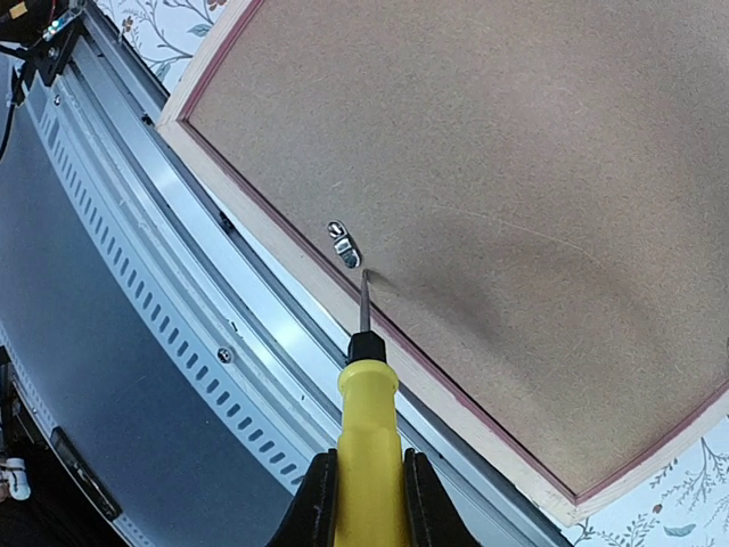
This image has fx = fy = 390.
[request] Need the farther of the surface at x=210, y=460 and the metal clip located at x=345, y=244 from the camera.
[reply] the surface at x=210, y=460
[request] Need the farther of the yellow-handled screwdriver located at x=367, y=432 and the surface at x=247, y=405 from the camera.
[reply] the surface at x=247, y=405
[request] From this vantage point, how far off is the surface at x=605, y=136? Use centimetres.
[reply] about 13.0cm
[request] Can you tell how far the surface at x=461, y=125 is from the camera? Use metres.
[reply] about 0.149m
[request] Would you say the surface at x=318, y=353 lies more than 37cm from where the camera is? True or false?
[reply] false
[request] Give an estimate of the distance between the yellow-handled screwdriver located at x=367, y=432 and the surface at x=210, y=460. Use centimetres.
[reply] about 23.7cm
